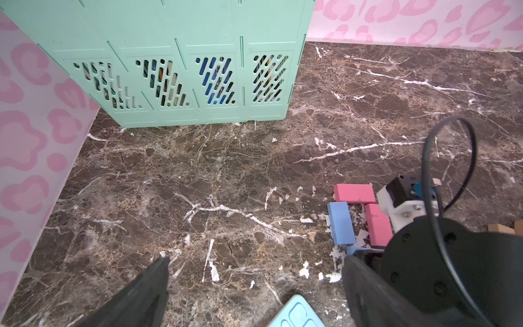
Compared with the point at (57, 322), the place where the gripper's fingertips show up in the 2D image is higher.
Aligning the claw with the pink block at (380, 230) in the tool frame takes 0.19 meters to the right and 0.13 meters down.
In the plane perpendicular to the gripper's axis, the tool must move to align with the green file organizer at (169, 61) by 0.12 meters to the left and 0.09 meters up.
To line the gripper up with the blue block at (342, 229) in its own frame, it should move 0.13 meters to the right and 0.13 meters down.
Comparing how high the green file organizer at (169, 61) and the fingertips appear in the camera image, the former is higher.
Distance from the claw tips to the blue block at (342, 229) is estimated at 0.23 meters.
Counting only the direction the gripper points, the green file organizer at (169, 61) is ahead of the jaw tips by 0.22 meters.
